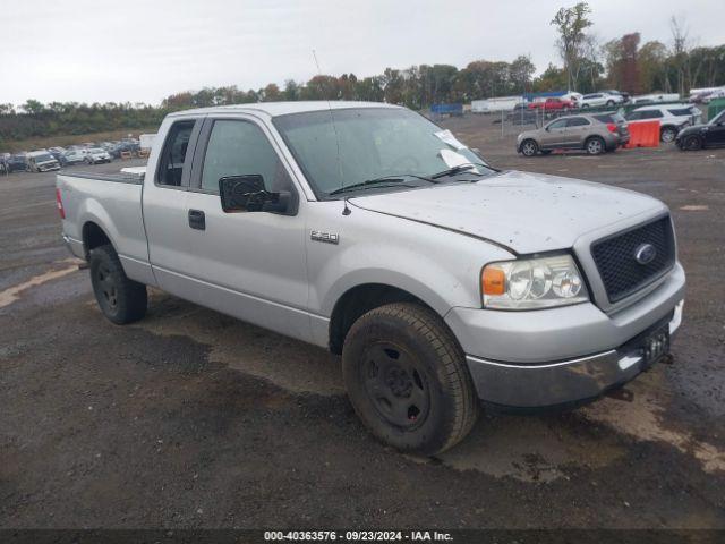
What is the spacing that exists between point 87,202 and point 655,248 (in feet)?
16.0

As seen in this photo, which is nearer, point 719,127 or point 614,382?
point 614,382

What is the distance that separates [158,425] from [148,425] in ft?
0.21

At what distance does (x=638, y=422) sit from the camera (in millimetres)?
3379

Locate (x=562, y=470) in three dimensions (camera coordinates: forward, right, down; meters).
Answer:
(3.00, 1.04, 1.04)

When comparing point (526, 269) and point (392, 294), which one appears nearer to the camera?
point (526, 269)

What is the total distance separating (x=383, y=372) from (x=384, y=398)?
0.16 meters

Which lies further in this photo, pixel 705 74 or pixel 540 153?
pixel 705 74

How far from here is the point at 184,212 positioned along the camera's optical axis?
4.29 meters

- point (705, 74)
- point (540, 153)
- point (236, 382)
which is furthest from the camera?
point (705, 74)

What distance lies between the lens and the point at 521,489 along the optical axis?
2.89 meters

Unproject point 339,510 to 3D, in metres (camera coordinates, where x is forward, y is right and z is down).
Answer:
(2.81, -0.11, 1.16)

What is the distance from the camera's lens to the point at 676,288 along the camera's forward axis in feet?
10.6

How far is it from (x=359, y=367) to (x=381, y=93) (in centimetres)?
3725

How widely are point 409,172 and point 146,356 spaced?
2.78 m

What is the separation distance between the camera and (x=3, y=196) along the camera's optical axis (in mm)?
24547

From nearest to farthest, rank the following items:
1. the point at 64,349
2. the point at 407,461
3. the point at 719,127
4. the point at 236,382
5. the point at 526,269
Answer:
the point at 526,269 → the point at 407,461 → the point at 236,382 → the point at 64,349 → the point at 719,127

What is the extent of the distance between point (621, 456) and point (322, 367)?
2197 millimetres

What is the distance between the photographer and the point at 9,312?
655 centimetres

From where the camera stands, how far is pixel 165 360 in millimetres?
4789

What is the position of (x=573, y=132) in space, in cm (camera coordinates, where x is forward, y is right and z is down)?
(2100, 770, -510)

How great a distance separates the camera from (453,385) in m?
2.82

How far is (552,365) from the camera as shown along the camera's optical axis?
259cm
